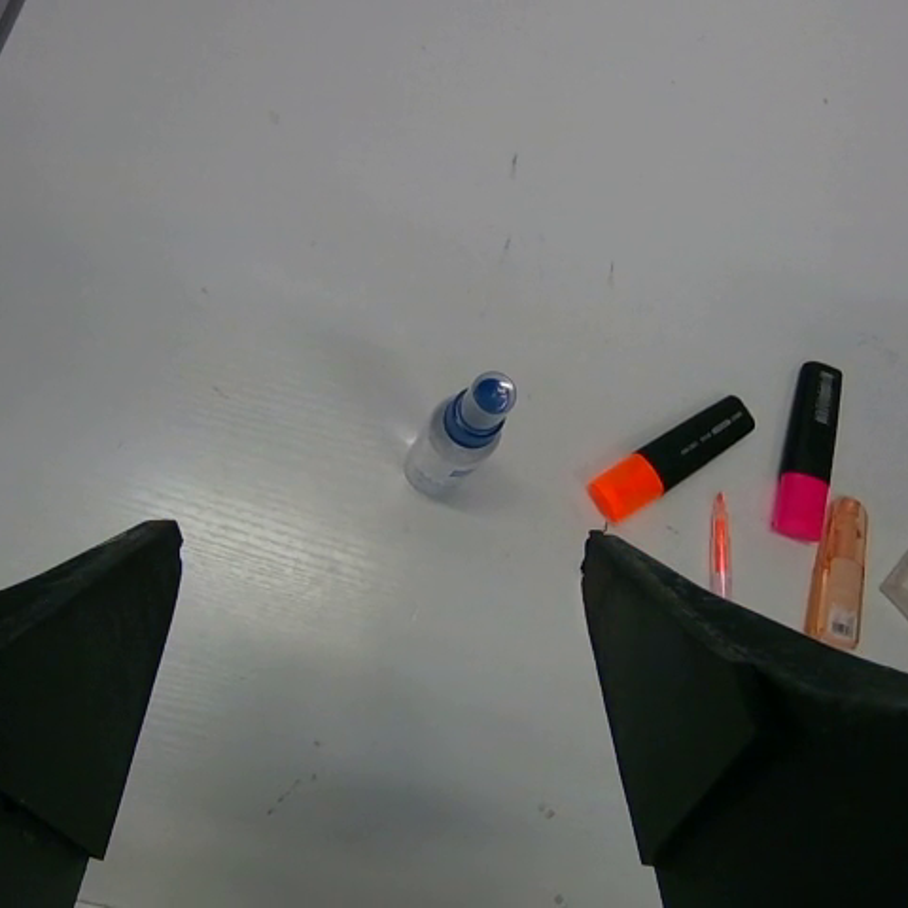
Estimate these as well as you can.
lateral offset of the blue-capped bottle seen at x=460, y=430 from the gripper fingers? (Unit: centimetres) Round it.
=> 3 centimeters right
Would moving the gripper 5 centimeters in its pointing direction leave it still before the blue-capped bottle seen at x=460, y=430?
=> Yes
